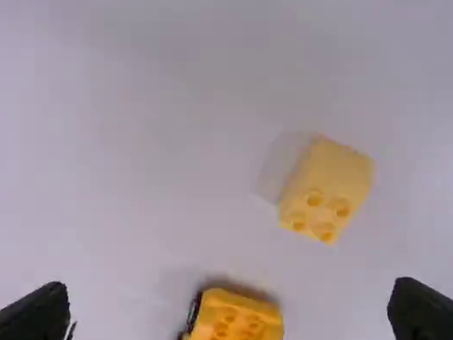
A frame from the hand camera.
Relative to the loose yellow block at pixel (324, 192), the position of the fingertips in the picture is lower.
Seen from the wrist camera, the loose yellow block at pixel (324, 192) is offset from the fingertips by 4.6 centimeters to the right.
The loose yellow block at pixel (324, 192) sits 16.7 centimeters from the camera.
